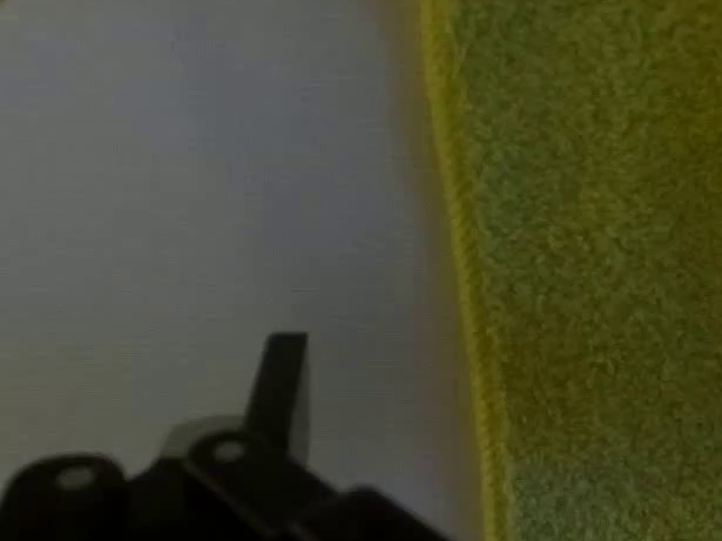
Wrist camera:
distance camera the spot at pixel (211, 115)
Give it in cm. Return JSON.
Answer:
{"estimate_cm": 17.3}
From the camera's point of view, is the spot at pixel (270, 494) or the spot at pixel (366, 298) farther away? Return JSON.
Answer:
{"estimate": "spot at pixel (366, 298)"}
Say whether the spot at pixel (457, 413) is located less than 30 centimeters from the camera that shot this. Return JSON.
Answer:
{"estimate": true}
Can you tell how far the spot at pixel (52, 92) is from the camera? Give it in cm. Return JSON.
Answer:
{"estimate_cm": 17.3}
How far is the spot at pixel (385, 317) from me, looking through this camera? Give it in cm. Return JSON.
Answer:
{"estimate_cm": 18.4}
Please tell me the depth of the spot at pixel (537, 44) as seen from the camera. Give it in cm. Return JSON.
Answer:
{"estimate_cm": 16.6}
